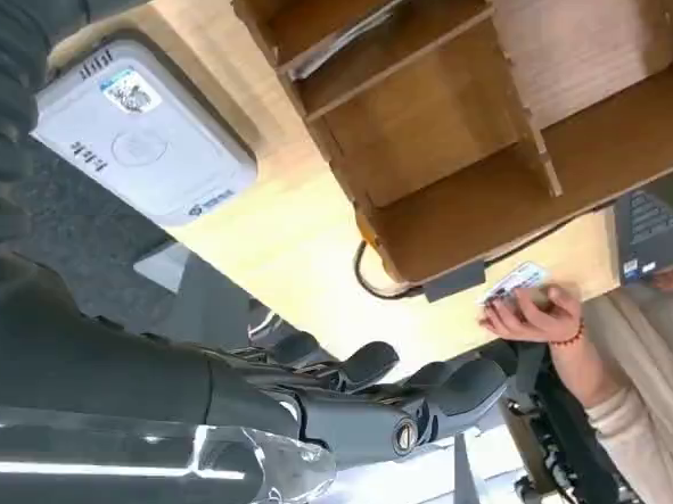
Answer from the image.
Q: Is the white sensor at <142, 143> nearer than 200 millimeters to the camera or not?
(1) No (2) Yes
A: (1)
Q: what is distance of the wooden divider box at <513, 104> to the camera
(1) 253 millimeters (2) 135 millimeters (3) 475 millimeters
A: (1)
Q: how far between the wooden divider box at <513, 104> and the white sensor at <142, 143>
(1) 391 millimeters (2) 214 millimeters
A: (2)
Q: Give the depth of the point at <346, 102> relative to the camera.
(1) 561 millimeters (2) 798 millimeters (3) 278 millimeters (4) 395 millimeters
A: (3)
Q: How far does the camera sit from the point at <124, 84>?
(1) 271 millimeters (2) 384 millimeters
A: (1)
Q: Length of the straight line joining the point at <346, 102> and the point at <631, 357>?
(1) 3164 millimeters (2) 6574 millimeters (3) 1523 millimeters (4) 733 millimeters
A: (4)
